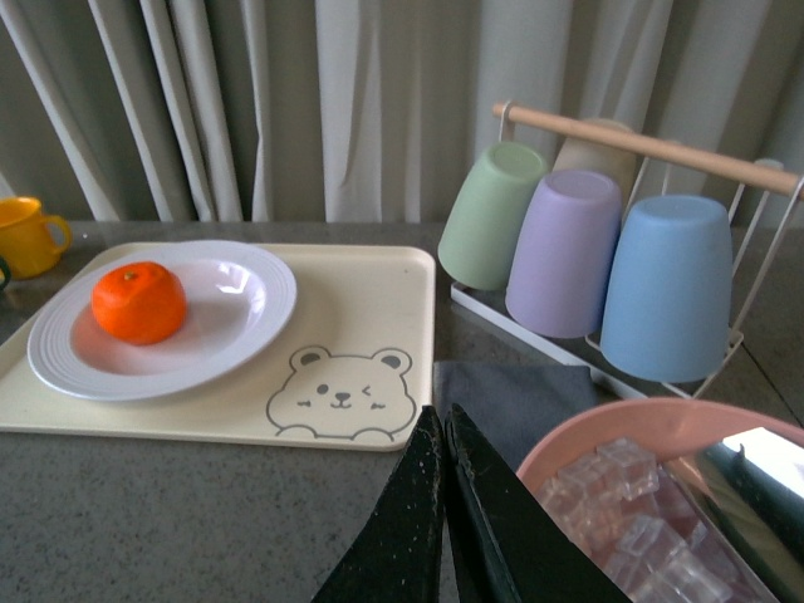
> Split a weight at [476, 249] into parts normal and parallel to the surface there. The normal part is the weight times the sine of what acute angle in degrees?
0°.
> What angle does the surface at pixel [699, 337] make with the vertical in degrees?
13°.
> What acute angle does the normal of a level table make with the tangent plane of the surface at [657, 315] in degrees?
9°.
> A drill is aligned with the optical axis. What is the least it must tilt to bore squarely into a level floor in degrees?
55°.
